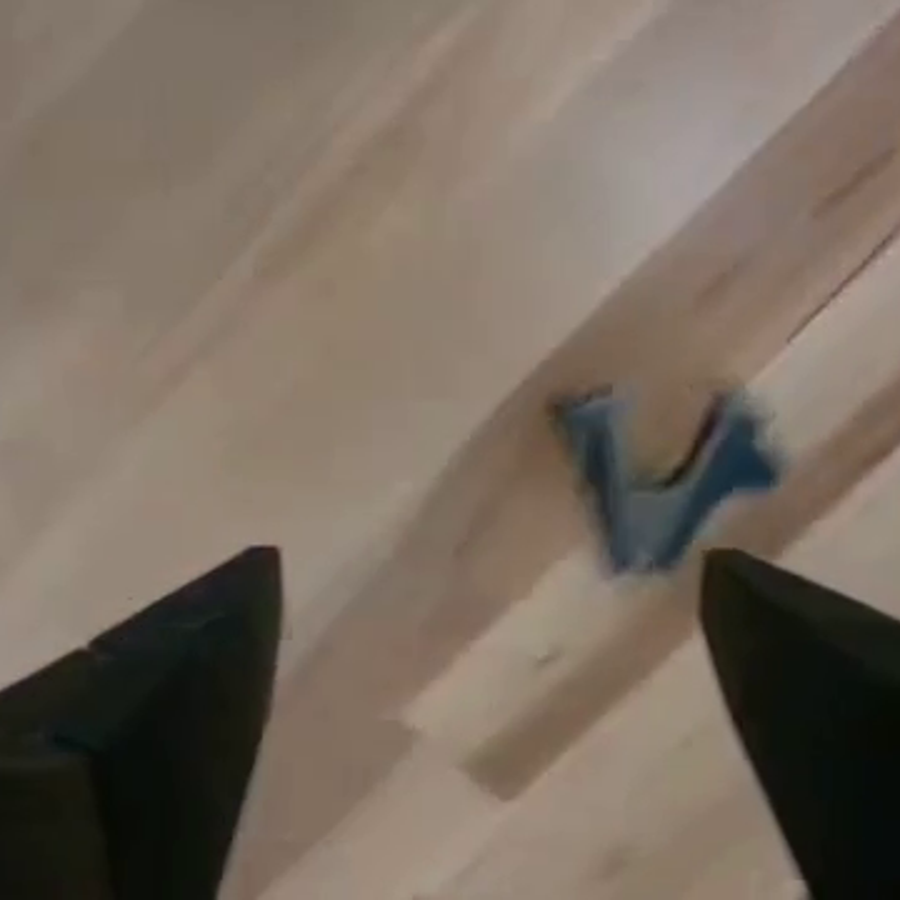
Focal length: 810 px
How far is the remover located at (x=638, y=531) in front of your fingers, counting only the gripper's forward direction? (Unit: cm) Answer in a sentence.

It's 9.9 cm.

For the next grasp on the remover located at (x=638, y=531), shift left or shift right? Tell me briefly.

Right, as far as I can tell.

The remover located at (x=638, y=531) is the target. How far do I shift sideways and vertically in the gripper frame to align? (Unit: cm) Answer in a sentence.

It's 4.8 cm to the right and 3.6 cm down.

